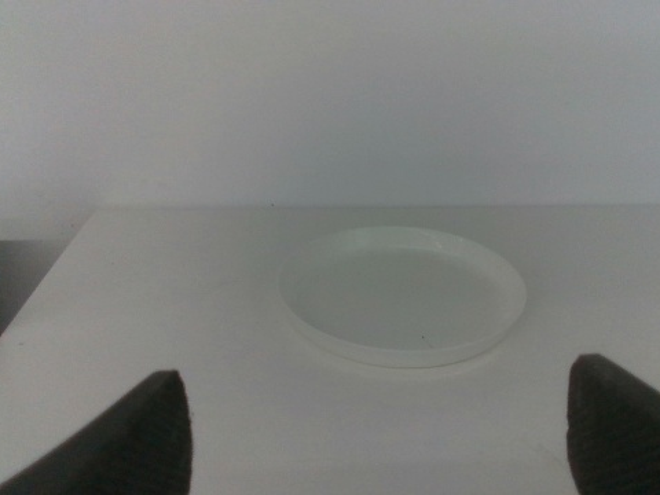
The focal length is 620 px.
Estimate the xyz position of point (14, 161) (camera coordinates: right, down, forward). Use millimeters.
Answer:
(-316, -86, 651)

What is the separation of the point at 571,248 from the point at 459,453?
295 millimetres

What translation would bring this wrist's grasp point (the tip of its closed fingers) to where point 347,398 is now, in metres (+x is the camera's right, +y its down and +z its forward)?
(-0.001, 0.063, 0.261)

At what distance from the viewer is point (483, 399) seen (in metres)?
0.37

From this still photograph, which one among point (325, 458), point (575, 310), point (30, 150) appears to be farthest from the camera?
point (30, 150)

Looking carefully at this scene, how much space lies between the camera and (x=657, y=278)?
50.7 cm

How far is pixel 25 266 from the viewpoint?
70.7 cm

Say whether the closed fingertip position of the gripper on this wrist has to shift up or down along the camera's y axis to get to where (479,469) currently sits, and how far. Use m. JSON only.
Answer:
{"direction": "down", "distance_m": 0.088}

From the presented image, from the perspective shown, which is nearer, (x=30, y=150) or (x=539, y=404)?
(x=539, y=404)

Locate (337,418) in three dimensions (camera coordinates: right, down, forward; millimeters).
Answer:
(5, 100, 363)

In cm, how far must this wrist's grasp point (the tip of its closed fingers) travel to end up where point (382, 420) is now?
25.3

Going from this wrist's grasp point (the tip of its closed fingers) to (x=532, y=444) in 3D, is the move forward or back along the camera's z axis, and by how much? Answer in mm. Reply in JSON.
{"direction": "forward", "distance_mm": 221}

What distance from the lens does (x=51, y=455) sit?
0.09m

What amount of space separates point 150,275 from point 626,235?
439 millimetres

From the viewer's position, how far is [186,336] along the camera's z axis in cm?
44.4

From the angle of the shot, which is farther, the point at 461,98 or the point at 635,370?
the point at 461,98

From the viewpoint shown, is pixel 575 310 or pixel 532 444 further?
pixel 575 310

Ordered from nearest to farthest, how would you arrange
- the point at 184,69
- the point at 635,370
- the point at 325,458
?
1. the point at 325,458
2. the point at 635,370
3. the point at 184,69

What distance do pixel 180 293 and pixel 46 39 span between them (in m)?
0.28

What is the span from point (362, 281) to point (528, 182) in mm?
251

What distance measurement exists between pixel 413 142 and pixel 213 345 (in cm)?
30.9

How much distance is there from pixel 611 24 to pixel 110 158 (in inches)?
19.82

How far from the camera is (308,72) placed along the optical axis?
600 mm

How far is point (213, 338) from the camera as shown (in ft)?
1.44

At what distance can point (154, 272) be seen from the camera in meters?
0.53

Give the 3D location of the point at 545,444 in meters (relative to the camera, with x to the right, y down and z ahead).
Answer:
(0.119, 0.110, 0.339)

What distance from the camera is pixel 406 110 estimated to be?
0.61 meters
